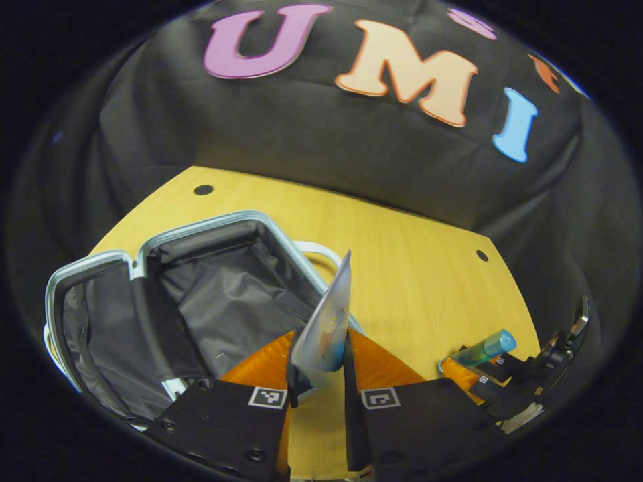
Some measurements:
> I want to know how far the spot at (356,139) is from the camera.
Around 18.7 in.
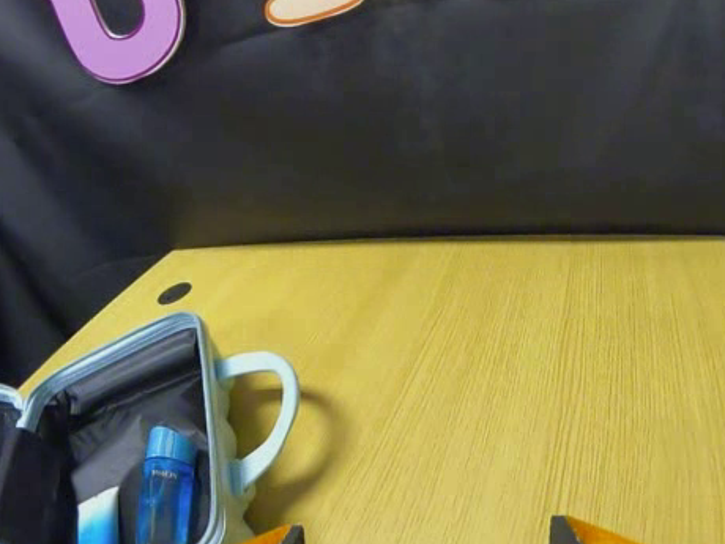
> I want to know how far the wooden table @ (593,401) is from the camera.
Around 14.8 in.
